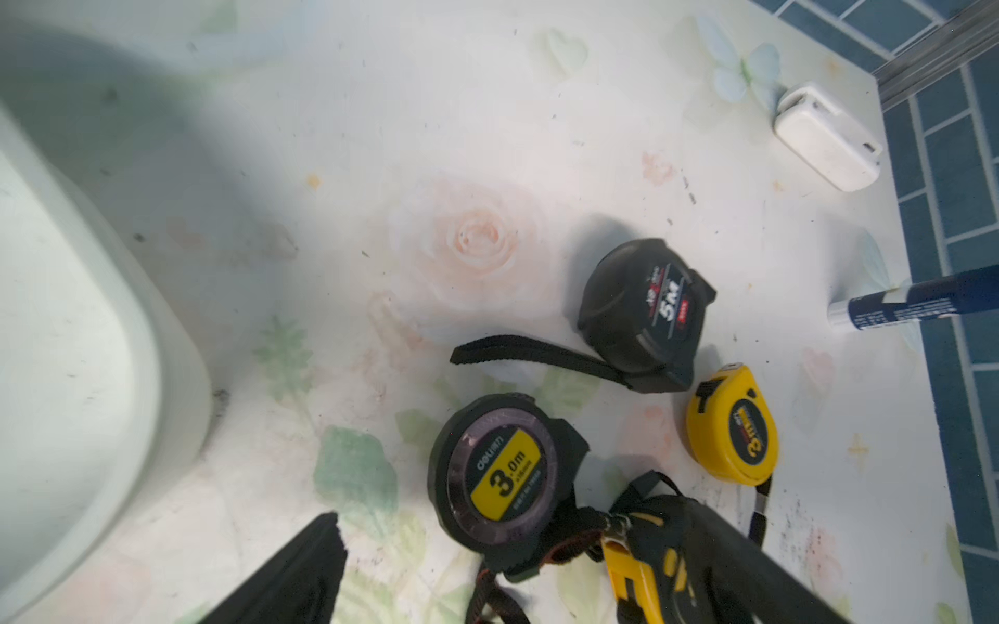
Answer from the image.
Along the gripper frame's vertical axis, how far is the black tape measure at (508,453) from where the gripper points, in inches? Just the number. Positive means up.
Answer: -1.0
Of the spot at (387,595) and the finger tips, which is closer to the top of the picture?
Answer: the finger tips
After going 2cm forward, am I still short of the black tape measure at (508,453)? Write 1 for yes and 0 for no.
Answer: 1
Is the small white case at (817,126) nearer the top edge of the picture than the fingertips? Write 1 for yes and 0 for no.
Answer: 1
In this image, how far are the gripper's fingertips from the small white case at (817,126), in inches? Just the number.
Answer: 15.4
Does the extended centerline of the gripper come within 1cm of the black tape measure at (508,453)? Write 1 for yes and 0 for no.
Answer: 0
